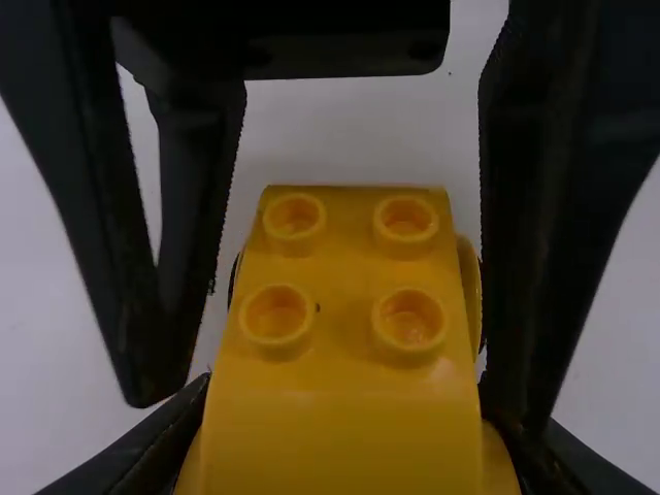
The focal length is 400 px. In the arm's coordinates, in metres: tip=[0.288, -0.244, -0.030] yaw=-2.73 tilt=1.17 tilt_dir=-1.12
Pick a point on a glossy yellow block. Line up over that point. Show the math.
Glossy yellow block: pixel (342, 392)
Going straight down, the gripper lands at: (340, 397)
Error right in the picture ≈ 0.004 m
Error up in the picture ≈ -0.015 m
Picture right, in the arm's axes = (cos(yaw), sin(yaw)) = (cos(-2.73), sin(-2.73)) = (-0.916, -0.400)
Picture up, in the arm's axes = (-sin(yaw), cos(yaw)) = (0.400, -0.916)
Move = error right × picture right + error up × picture up = 0.004 × (-0.916, -0.400) + (-0.015) × (0.400, -0.916) = (-0.010, 0.012) m
Target = tip + move = (0.288, -0.244) + (-0.010, 0.012) = (0.278, -0.232) m
Distance to move = √((-0.010)² + 0.012²) = 0.016 m
Lined up before moving (within 0.02 m)? 0.016 < 0.02, so yes
